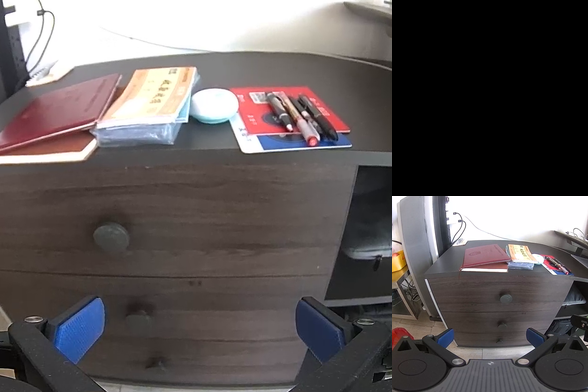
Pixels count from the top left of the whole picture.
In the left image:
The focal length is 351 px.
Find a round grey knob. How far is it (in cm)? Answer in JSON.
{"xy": [112, 237], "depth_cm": 39.9}
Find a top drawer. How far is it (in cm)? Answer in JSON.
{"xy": [141, 226], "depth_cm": 40.6}
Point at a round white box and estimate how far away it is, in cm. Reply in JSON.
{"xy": [214, 105], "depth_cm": 37.1}
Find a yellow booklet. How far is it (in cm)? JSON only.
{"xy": [153, 97], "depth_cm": 36.2}
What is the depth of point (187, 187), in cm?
36.5
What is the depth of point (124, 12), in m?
0.628
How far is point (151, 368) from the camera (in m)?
0.622
